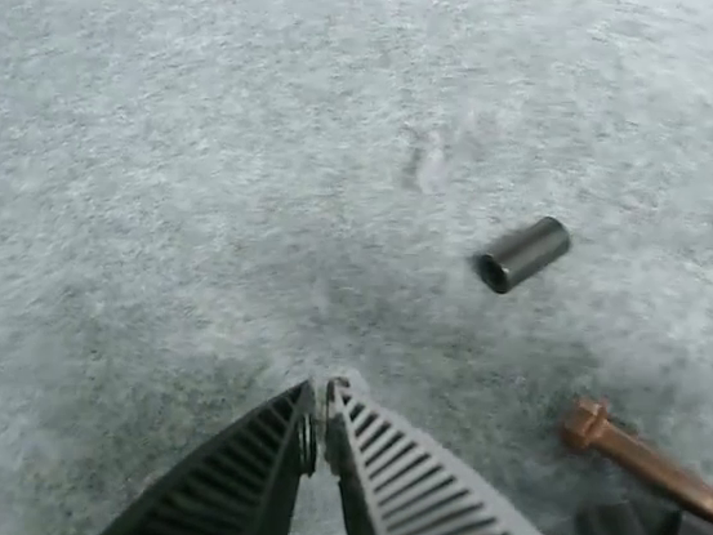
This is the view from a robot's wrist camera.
Does the lone black sleeve measure wider than 3.6 cm across? Answer yes or no.
no
Work out whether the lone black sleeve or the copper bolt is the more distant one.
the lone black sleeve
How much length does the lone black sleeve have in centimeters?
3.8 cm
